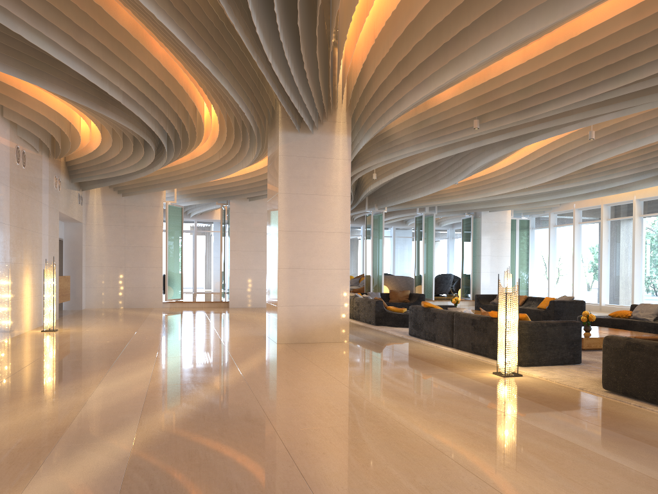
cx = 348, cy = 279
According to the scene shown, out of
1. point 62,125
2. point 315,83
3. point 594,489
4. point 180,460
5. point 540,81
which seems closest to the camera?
point 594,489

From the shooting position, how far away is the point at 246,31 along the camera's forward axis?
228 inches

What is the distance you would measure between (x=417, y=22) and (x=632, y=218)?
1391 centimetres

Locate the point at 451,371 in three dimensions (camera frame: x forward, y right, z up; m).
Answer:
(6.97, 1.26, -1.12)

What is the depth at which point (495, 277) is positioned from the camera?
844 inches

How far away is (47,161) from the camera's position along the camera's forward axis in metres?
12.6

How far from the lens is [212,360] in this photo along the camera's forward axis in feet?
25.0

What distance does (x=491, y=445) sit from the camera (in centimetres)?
398

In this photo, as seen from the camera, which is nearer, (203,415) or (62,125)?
(203,415)

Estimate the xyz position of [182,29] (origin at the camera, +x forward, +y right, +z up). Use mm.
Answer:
(5752, -1681, 2528)

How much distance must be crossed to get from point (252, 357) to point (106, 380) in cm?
216

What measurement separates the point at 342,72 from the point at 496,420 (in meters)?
6.97

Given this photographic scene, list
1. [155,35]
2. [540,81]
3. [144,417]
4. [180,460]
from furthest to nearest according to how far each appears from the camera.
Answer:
[540,81] → [155,35] → [144,417] → [180,460]

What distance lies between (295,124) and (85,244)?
11.4 meters

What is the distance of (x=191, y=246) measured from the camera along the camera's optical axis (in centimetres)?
2569

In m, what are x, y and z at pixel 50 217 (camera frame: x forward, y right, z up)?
(12.84, -6.72, 1.41)

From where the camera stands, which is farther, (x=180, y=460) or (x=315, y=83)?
(x=315, y=83)

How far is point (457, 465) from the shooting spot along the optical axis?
3553 mm

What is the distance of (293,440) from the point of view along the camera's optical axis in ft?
13.3

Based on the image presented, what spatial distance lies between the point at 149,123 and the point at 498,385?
674 cm

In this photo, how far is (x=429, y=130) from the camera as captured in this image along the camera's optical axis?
10.0 metres

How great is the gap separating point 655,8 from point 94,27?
5.89m
